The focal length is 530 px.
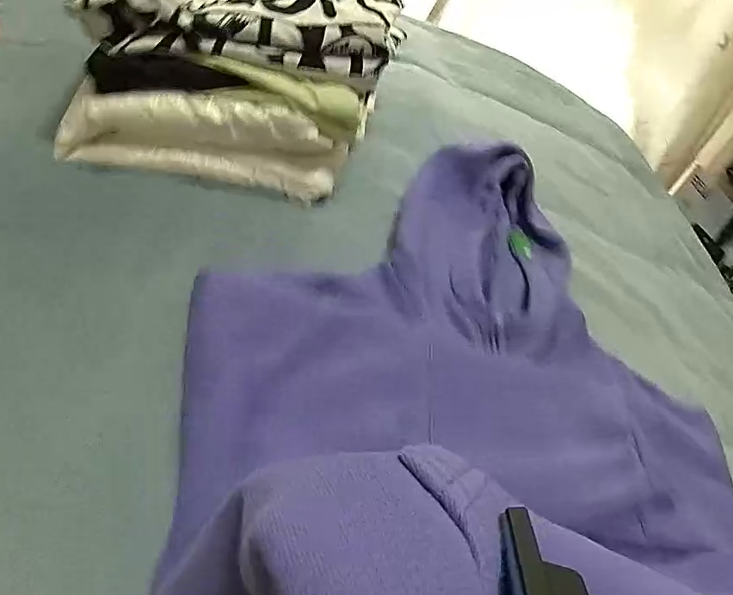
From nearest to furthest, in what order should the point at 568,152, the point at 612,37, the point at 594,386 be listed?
the point at 594,386, the point at 568,152, the point at 612,37

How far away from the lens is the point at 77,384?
28.7cm

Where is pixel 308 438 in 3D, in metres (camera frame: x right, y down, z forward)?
(-0.035, 0.082, 0.306)

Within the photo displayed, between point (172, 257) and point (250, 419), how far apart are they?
0.530 feet

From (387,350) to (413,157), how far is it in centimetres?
34.3

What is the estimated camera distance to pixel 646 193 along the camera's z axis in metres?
0.93

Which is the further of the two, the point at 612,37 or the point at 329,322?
the point at 612,37

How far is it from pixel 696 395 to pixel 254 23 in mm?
604

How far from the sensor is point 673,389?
514 mm

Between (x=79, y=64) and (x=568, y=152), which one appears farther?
(x=568, y=152)

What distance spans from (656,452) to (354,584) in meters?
0.42

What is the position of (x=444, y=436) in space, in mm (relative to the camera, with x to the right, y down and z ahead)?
(51, 92, 341)

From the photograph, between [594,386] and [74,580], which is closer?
[74,580]

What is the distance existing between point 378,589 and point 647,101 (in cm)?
146.6

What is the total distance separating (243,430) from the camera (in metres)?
0.29

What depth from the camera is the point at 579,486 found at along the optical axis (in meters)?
0.33

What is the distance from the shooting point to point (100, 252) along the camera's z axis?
1.220ft

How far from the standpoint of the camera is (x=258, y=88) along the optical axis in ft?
1.43

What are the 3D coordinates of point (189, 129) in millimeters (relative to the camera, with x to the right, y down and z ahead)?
(-159, -153, 441)

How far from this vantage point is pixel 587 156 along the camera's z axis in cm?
91.8

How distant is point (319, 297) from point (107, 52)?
293 millimetres

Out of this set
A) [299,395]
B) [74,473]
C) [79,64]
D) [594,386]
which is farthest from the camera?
[79,64]

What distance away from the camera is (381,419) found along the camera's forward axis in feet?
1.10
